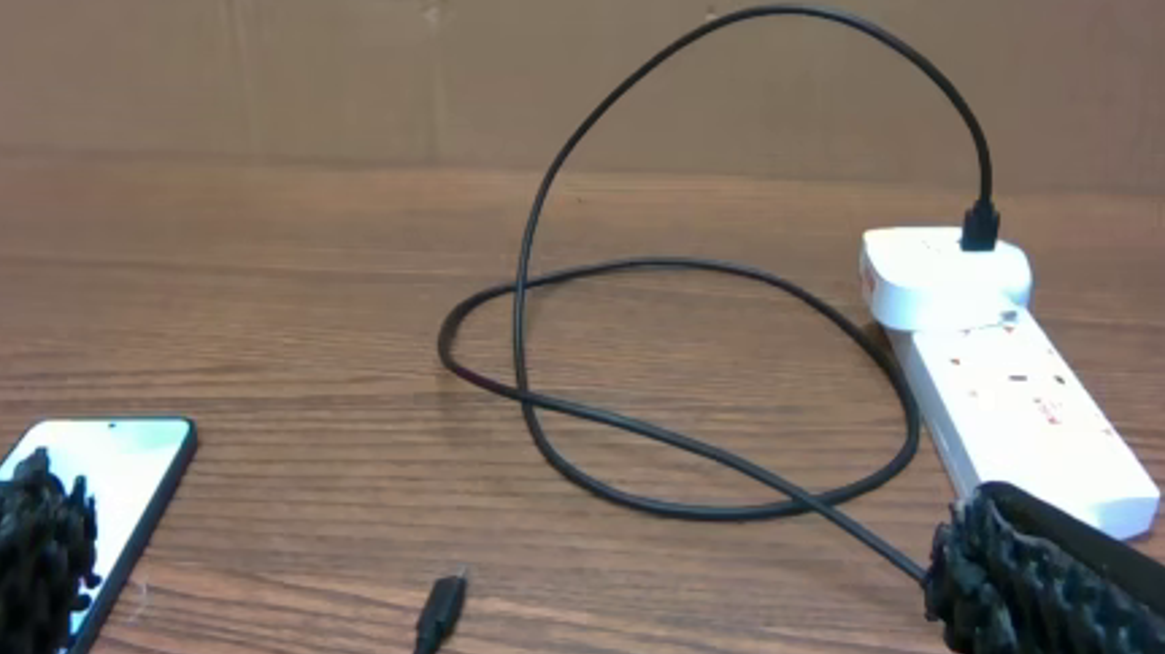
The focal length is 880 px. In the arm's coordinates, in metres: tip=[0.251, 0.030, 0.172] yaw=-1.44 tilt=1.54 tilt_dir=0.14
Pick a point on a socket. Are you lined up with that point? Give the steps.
Socket: at (1001, 382)
Spot straight below the gripper: below the picture
Offset right in the picture ≈ 0.184 m
Offset up in the picture ≈ 0.220 m
Picture right, in the arm's axes = (cos(yaw), sin(yaw)) = (cos(-1.44), sin(-1.44)) = (0.130, -0.991)
Picture up, in the arm's axes = (-sin(yaw), cos(yaw)) = (0.991, 0.130)
Move = offset right × picture right + offset up × picture up = 0.184 × (0.130, -0.991) + 0.220 × (0.991, 0.130) = (0.242, -0.154) m
Target = tip + move = (0.251, 0.030) + (0.242, -0.154) = (0.493, -0.124) m
Length of the move = √(0.242² + (-0.154)²) = 0.287 m
Lined up (within 0.02 m)? 0.287 ≥ 0.02, so no
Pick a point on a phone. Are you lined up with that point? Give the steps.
Phone: at (112, 485)
Spot straight below the gripper: below the picture
Offset right in the picture ≈ -0.175 m
Offset up in the picture ≈ 0.190 m
Picture right, in the arm's axes = (cos(yaw), sin(yaw)) = (cos(-1.44), sin(-1.44)) = (0.130, -0.991)
Picture up, in the arm's axes = (-sin(yaw), cos(yaw)) = (0.991, 0.130)
Move = offset right × picture right + offset up × picture up = -0.175 × (0.130, -0.991) + 0.190 × (0.991, 0.130) = (0.166, 0.198) m
Target = tip + move = (0.251, 0.030) + (0.166, 0.198) = (0.417, 0.228) m
Length of the move = √(0.166² + 0.198²) = 0.258 m
Lined up (within 0.02 m)? 0.258 ≥ 0.02, so no
